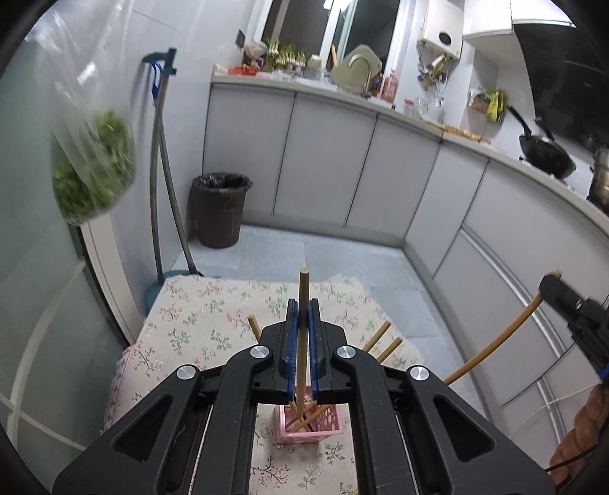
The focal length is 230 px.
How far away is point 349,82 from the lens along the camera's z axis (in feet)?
3.904

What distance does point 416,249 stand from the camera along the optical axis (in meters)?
1.232

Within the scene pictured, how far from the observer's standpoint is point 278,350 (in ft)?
0.266

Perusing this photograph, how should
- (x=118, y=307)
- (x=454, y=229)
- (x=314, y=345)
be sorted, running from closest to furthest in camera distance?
(x=314, y=345), (x=118, y=307), (x=454, y=229)

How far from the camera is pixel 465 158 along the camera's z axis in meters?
0.856

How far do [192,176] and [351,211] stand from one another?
84.3cm

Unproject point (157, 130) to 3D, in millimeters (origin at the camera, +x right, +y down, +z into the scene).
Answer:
(-341, -273, 413)

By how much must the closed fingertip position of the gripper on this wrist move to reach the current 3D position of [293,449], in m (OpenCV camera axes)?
(-0.017, 0.269, 0.126)

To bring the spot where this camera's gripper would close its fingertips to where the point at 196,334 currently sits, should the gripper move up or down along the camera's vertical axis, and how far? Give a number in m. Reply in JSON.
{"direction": "down", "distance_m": 0.127}

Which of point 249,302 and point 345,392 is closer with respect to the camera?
point 345,392

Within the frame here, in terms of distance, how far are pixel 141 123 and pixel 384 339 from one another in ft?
2.652

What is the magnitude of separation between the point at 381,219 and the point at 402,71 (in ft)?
3.824

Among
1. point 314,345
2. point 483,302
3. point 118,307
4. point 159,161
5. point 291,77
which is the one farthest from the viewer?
point 291,77

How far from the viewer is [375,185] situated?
1.175m

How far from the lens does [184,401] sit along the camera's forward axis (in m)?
0.049

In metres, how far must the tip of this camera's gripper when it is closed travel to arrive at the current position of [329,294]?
0.428

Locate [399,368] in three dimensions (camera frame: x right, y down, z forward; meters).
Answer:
(0.198, 0.248, 0.415)

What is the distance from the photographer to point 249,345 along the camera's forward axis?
1.313 ft

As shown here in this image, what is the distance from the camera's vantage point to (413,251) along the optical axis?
4.173 ft

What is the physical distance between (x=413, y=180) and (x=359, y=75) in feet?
2.450

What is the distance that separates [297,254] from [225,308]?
729 millimetres

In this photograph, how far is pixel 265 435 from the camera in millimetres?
270

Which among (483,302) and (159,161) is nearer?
(159,161)

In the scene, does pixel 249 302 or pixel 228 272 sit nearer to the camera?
pixel 249 302

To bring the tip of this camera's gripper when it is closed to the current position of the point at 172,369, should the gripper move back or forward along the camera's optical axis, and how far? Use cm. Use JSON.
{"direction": "forward", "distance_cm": 18.6}

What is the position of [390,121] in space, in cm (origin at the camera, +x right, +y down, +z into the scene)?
(42.6, -62.9, 98.4)

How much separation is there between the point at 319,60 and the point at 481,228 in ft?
4.755
